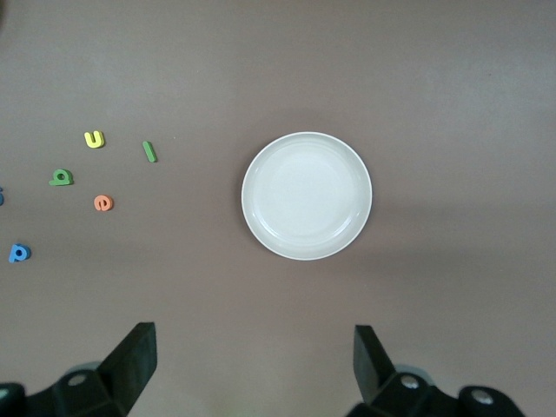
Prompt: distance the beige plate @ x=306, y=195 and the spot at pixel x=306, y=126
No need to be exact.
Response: 0.11 m

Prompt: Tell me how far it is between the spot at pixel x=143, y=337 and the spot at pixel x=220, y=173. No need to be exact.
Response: 0.41 m

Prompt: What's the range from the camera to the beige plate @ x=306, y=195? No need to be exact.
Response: 0.53 m

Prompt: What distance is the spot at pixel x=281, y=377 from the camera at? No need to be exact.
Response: 0.61 m

